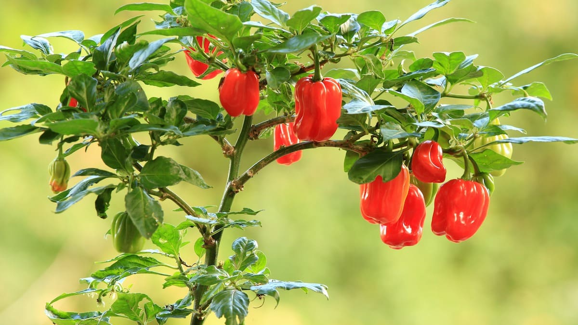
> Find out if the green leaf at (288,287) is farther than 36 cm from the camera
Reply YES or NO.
YES.
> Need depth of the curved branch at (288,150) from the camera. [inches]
Around 28.3 in.
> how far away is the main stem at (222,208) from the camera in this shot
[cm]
Around 73.1 cm.
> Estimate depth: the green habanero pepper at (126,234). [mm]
Around 665 mm.
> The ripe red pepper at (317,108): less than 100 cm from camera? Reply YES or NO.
YES.
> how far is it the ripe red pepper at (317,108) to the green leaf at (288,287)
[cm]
Around 12.7 cm.
